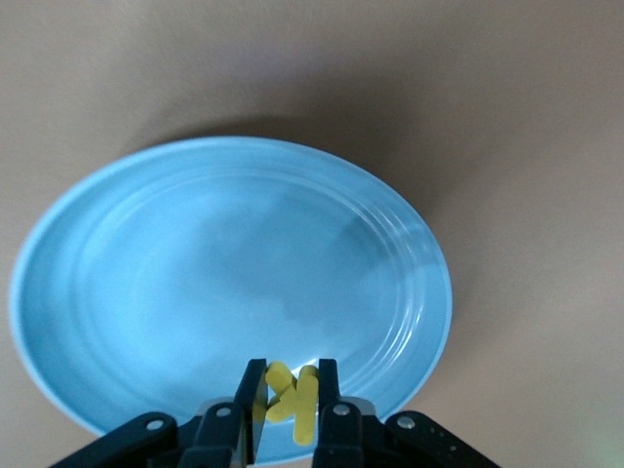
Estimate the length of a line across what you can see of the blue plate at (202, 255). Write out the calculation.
Real size ≈ 18.2 cm
Edges: (10, 293), (447, 269)
Apparent size = sqrt((447 - 10)^2 + (293 - 269)^2) = 438 px
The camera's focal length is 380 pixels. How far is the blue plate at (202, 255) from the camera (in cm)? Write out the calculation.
Depth = focal length * real size / apparent size = 380 * 18.2 / 438 = 15.8 cm
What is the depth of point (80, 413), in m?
0.19
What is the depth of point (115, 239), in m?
0.16
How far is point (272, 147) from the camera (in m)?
0.13
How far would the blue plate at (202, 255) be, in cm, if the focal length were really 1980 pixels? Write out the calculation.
Depth = focal length * real size / apparent size = 1980 * 18.2 / 438 = 82.3 cm
